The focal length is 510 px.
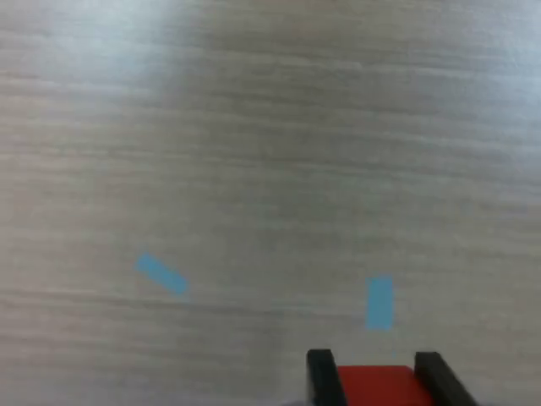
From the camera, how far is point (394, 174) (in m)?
0.21

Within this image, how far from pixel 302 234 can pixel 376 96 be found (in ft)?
0.21

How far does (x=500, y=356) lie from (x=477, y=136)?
96 mm

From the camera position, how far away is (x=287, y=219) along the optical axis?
0.701 ft

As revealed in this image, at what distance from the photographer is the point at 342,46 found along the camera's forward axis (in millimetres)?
202

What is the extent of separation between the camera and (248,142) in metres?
0.21

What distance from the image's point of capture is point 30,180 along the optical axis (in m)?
0.21

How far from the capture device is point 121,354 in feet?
0.73

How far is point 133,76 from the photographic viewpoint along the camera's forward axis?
203 mm

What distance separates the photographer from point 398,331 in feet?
0.73

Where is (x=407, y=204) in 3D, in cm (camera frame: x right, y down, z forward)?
(5.7, 0.0, 21.3)

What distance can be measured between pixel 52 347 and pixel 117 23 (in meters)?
0.14

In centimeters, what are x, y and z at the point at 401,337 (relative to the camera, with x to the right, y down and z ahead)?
(5.6, 5.7, 22.3)

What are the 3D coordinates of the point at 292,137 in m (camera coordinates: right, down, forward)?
(0.009, -0.027, 0.208)

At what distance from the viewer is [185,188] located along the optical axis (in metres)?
0.21

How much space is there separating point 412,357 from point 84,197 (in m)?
0.15

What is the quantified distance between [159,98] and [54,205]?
6.1 cm

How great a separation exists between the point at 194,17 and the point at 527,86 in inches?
5.23
